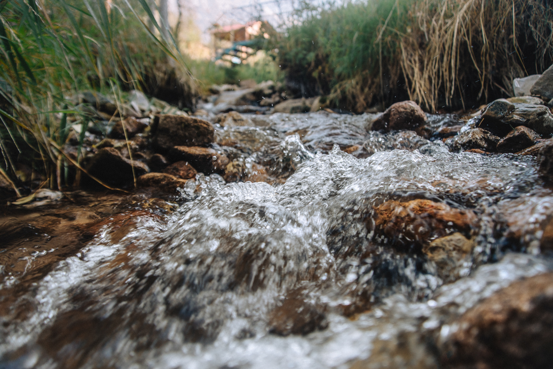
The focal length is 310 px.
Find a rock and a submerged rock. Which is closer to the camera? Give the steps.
Rock: at (417, 221), depth ≈ 41.9 cm
Submerged rock: at (114, 167), depth ≈ 75.1 cm
Compare the depths: 41.9 < 75.1
Closer to the camera: rock
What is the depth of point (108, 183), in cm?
75.8
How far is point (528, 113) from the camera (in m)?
0.718
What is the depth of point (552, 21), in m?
0.966
